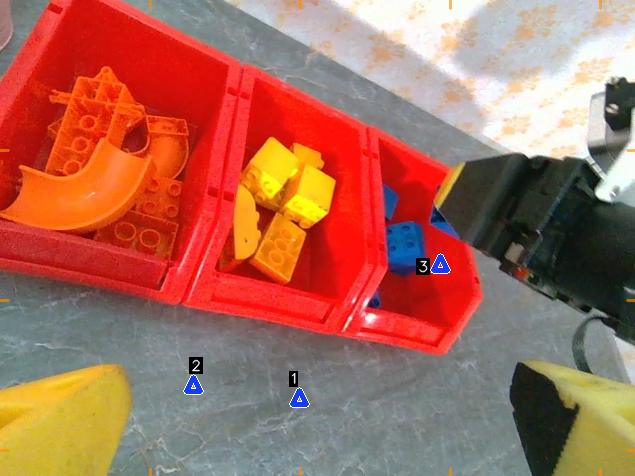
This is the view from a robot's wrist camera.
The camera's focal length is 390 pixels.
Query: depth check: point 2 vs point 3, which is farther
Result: point 3
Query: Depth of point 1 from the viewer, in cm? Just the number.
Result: 29.8
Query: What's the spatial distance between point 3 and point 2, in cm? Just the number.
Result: 24.8
